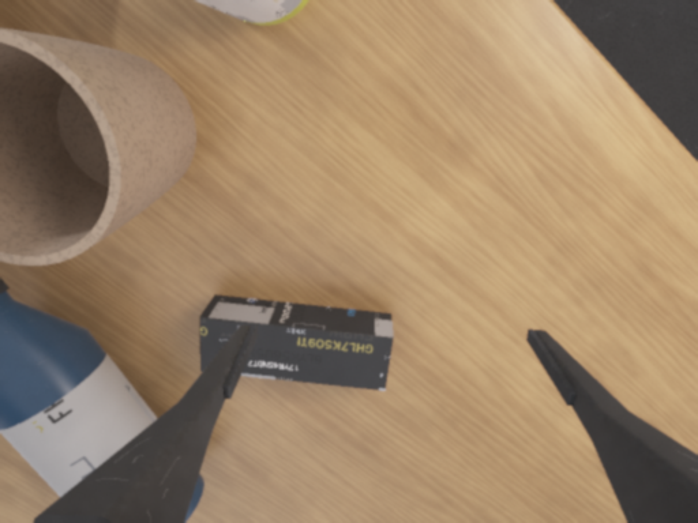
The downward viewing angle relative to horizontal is 68°.
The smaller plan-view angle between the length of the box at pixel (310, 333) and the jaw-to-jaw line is 6°.
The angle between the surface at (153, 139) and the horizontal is 88°.
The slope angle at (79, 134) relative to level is 0°.
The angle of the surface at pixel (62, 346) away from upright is 12°.
